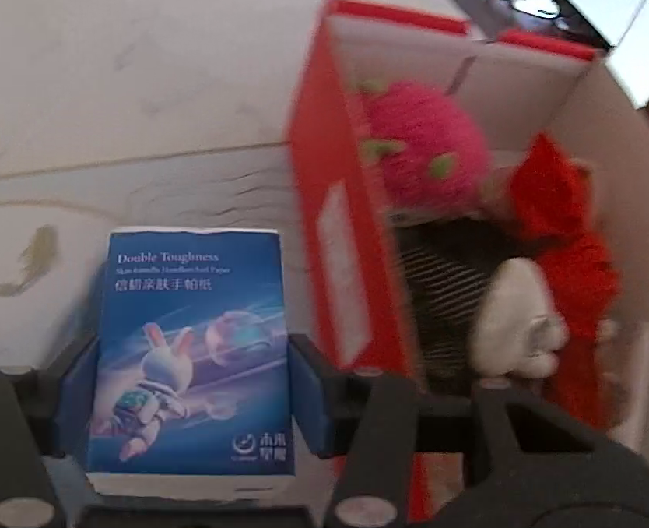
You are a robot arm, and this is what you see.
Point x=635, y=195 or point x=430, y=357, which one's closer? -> Point x=430, y=357.
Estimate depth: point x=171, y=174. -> 0.334m.
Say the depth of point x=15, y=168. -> 0.305m.
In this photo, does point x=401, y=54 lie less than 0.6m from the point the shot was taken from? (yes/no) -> Yes.
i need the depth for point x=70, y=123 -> 0.332m.
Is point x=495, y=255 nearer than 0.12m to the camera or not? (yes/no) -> No.
